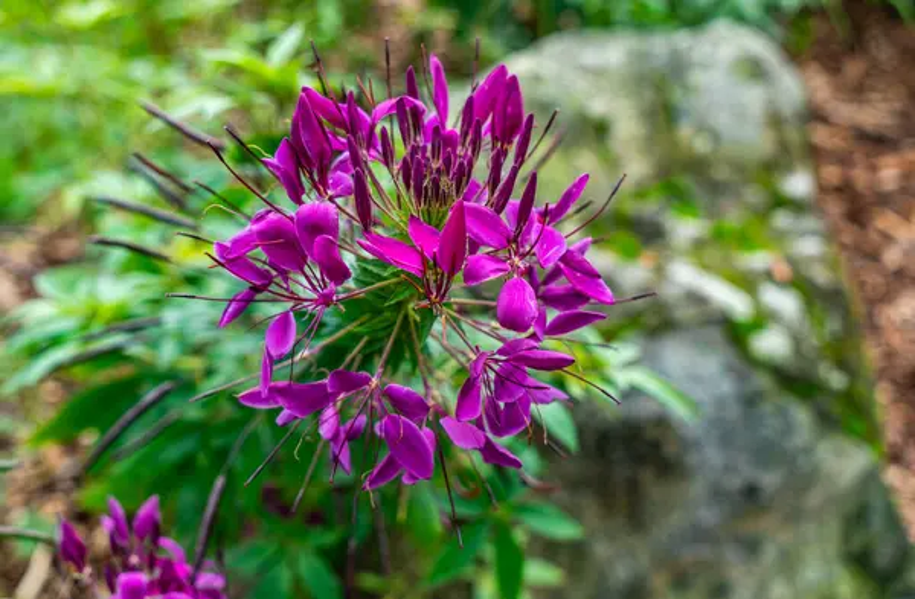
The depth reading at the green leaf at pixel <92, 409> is 22.0 inches.
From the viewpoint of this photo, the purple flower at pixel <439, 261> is 15.0 inches away.
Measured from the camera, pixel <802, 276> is 30.0 inches away.
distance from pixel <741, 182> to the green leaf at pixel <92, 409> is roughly 17.1 inches
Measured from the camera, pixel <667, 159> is 31.0 inches away.
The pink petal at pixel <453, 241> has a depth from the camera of 14.8 inches.
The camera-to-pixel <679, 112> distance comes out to 31.7 inches.
